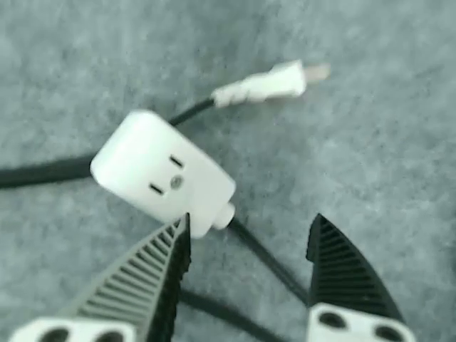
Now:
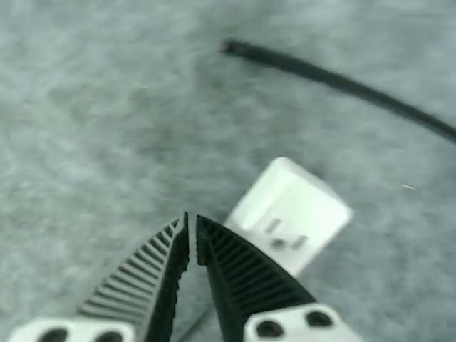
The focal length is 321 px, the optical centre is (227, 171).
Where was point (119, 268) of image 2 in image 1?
on the gripper
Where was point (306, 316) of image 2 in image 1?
on the gripper
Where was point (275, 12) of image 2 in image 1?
[229, 266]
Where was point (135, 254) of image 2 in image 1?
on the gripper
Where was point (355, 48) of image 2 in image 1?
[287, 309]
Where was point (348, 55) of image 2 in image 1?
[281, 314]
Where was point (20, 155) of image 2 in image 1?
out of view
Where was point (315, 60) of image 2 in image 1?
[253, 314]
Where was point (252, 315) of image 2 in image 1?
on the gripper
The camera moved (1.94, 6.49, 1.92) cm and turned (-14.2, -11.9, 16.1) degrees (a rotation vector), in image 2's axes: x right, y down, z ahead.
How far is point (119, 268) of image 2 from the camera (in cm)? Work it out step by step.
Match in image 1: it moves with the camera, so can't triangulate
Depth ≈ 9.4 cm
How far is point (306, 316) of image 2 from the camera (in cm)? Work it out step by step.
Match in image 1: it moves with the camera, so can't triangulate
Depth ≈ 7.6 cm
